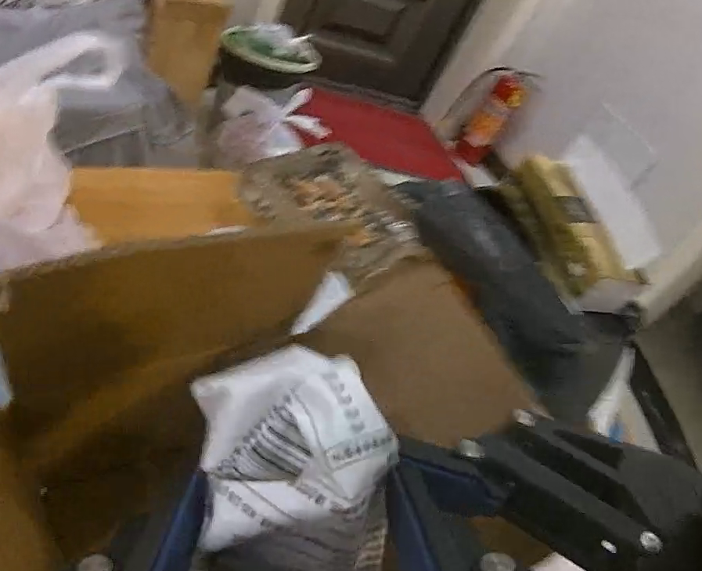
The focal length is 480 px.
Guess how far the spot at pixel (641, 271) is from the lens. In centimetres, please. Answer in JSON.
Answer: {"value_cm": 43.1}
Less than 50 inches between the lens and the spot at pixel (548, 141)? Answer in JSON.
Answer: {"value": false}
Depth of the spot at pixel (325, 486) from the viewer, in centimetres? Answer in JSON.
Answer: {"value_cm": 10.2}
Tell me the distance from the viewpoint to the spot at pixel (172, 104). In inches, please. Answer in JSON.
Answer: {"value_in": 31.4}
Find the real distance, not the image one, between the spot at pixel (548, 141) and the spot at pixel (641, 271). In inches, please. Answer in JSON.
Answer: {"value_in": 62.2}
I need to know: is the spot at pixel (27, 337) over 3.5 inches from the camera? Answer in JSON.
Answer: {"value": true}
